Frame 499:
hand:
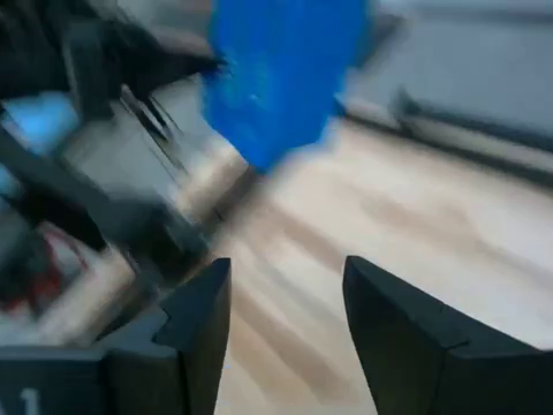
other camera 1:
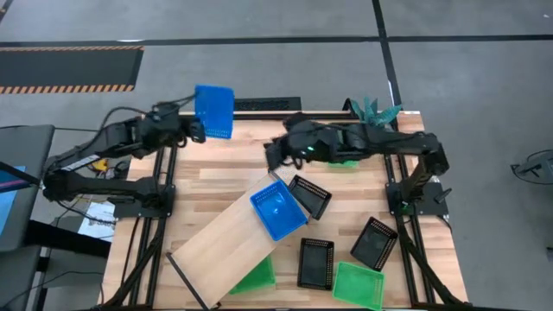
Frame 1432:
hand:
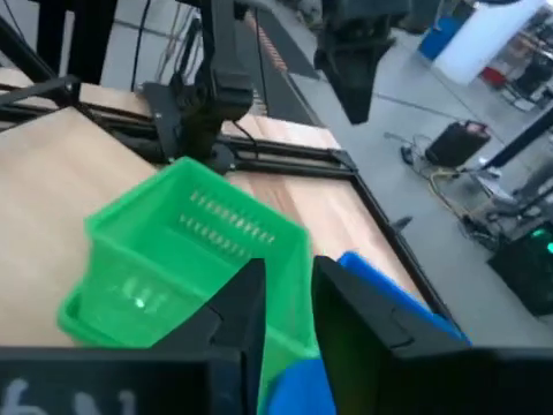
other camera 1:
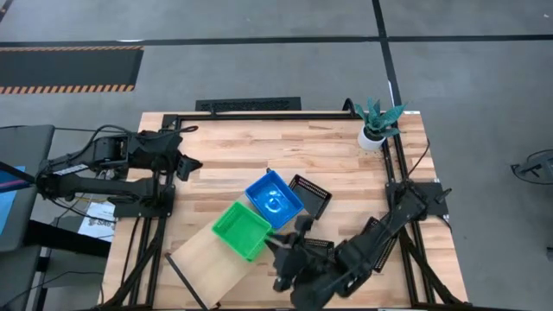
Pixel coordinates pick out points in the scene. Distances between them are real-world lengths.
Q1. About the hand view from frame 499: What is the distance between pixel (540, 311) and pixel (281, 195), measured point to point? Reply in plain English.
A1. The vector from pixel (540, 311) to pixel (281, 195) has a length of 388 mm.

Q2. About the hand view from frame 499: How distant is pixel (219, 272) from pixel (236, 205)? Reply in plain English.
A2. Pixel (236, 205) and pixel (219, 272) sit about 596 mm from each other.

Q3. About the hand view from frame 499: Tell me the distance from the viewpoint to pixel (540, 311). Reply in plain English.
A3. The camera depth at pixel (540, 311) is 411 mm.

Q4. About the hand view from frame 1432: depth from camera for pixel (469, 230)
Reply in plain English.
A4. Pixel (469, 230) lies at roughly 2767 mm from the camera.

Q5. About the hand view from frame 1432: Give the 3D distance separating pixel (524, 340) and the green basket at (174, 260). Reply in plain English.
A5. The distance separating pixel (524, 340) and the green basket at (174, 260) is roughly 2502 mm.

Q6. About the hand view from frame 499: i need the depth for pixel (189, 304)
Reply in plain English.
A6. The distance from the camera to pixel (189, 304) is 73 mm.

